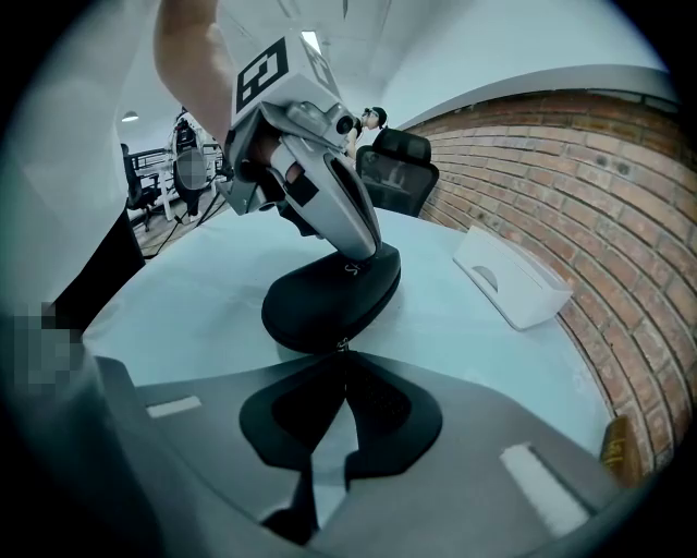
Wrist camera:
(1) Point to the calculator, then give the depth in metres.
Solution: I'd need a view that shows the calculator, and this one doesn't.
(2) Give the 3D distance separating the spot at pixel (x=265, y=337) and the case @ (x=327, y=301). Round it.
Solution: About 0.06 m.
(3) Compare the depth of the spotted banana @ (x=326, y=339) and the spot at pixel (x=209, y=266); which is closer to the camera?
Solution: I can't answer that: there isn't a spotted banana in the photo.
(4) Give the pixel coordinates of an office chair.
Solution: (x=398, y=173)
